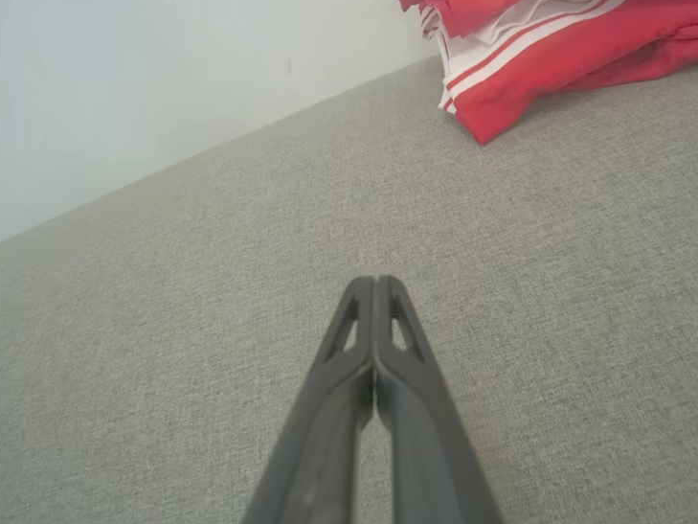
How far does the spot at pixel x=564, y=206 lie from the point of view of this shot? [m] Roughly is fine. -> roughly 0.18 m
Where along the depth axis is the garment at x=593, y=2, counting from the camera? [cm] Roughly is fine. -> roughly 21 cm
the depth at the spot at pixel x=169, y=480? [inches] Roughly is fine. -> roughly 7 in
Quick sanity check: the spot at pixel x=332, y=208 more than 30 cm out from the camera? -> no
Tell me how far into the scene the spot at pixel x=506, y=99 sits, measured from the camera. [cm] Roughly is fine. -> roughly 22 cm
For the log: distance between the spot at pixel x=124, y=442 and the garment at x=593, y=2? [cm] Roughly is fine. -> roughly 29 cm
